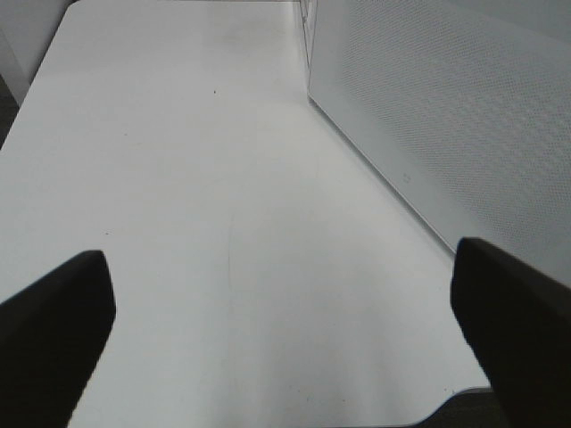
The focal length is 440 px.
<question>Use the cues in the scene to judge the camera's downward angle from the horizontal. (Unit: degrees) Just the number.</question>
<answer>54</answer>
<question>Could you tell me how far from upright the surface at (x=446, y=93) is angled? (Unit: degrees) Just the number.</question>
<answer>0</answer>
